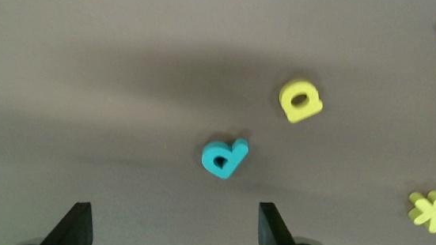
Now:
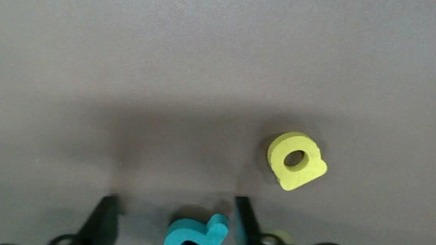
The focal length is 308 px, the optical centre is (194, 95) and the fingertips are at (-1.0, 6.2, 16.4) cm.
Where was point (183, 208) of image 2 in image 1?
[215, 133]
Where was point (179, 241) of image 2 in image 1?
[212, 156]
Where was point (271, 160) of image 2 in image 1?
[281, 100]
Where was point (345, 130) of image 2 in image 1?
[338, 76]
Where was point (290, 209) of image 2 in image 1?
[294, 135]
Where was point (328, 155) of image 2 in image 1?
[324, 96]
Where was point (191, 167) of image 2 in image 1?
[221, 103]
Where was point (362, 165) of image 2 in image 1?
[349, 104]
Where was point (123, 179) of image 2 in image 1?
[170, 112]
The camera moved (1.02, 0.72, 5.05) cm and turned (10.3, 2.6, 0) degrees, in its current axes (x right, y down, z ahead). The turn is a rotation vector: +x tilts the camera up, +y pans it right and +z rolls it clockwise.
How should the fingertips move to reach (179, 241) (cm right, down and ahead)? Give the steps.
Same point in image 1: (212, 156)
Lens distortion: small
Corrected for the turn = (212, 156) rotated by (-10.3, -2.6, 0) degrees = (199, 216)
Shift in y = 216 - 241 = -25 px
Pixels from centre = 216 - 95 = 121 px
Depth = (focal length * move down - pixels from centre * move ahead) / shift = (308 * 0.72 - 121 * 5.05) / (-25) = (221.76 - 611.05) / (-25) = -389.29 / (-25) = 15.6 cm
Right of the camera = (x - centre x) * depth / focal length = (179 - 194) * 15.6 / 308 = -0.8 cm
Down from the camera = (y - centre y) * depth / focal length = (241 - 95) * 15.6 / 308 = 7.4 cm
From the fingertips = (right, down, depth) - fingertips = (-0.8, 7.4, 15.6) - (-1.0, 6.2, 16.4) = (0.2, 1.2, -0.8) cm
Is that point where the fingertips would close? maybe
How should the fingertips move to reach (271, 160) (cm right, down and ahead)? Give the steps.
Same point in image 1: (281, 100)
Lens distortion: small
Corrected for the turn = (281, 100) rotated by (-10.3, -2.6, 0) degrees = (268, 156)
Shift in y = 156 - 160 = -4 px, too small to triangulate
Depth by eye ~ 14.5 cm
Right of the camera = (x - centre x) * depth / focal length = (271 - 194) * 14.5 / 308 = 3.6 cm
Down from the camera = (y - centre y) * depth / focal length = (160 - 95) * 14.5 / 308 = 3.1 cm
From the fingertips = (right, down, depth) - fingertips = (3.6, 3.1, 14.5) - (-1.0, 6.2, 16.4) = (4.6, -3.1, -1.9) cm
Is that point where the fingertips would close? no
